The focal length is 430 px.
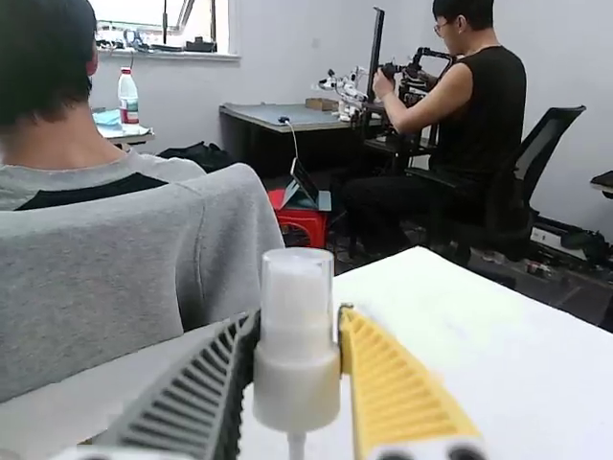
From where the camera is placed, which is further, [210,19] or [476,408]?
[210,19]

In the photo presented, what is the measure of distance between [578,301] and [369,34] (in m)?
2.34

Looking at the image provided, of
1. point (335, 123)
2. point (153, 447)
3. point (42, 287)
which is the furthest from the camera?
point (335, 123)

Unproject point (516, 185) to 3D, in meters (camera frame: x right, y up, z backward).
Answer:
(0.746, 0.164, -1.551)

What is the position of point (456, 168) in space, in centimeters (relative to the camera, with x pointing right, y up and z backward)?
(56.9, 24.2, -166.3)

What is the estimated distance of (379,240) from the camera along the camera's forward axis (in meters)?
1.89

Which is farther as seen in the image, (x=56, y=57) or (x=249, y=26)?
(x=249, y=26)

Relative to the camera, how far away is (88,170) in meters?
0.46

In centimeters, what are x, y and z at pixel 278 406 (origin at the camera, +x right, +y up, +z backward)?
(-0.8, -4.6, -11.4)

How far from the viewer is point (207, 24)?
8.732ft

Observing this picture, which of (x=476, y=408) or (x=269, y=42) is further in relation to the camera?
(x=269, y=42)

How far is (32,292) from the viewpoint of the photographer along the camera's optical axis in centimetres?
37.8

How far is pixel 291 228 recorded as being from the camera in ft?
6.08

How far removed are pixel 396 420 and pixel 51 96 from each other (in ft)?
1.62

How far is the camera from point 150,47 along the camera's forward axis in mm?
2517

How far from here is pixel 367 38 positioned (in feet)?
10.51

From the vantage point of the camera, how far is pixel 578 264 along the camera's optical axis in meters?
1.86

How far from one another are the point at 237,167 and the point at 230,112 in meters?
2.26

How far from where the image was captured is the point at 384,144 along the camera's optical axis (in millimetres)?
2119

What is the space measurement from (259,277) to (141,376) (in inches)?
7.04

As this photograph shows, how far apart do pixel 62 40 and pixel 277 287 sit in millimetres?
451

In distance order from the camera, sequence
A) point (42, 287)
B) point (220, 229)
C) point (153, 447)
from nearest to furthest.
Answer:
1. point (153, 447)
2. point (42, 287)
3. point (220, 229)

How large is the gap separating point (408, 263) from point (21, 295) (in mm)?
512
